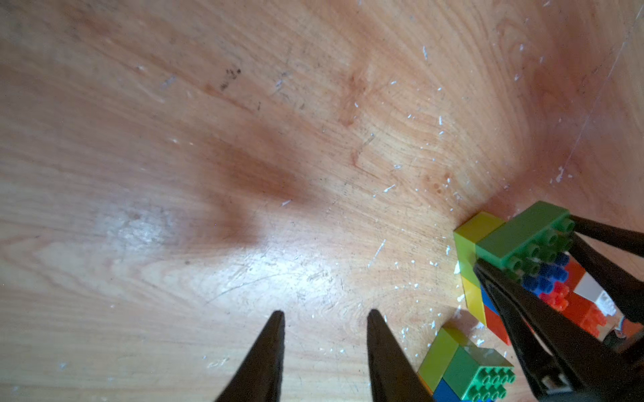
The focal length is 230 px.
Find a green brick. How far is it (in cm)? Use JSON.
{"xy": [528, 240], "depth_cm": 16.1}
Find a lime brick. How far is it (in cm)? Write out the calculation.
Position in the image: (481, 225)
Endpoints: (461, 274), (484, 212)
Size in pixels = √((484 − 461)² + (274 − 212)²) = 66 px
Physical size ≈ 5.5 cm
Distance from the camera = focal length × physical size / size in pixels = 230 × 5.5 / 66 = 19.2 cm
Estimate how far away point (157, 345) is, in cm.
11.4
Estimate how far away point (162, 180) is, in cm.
9.6
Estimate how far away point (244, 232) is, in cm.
11.6
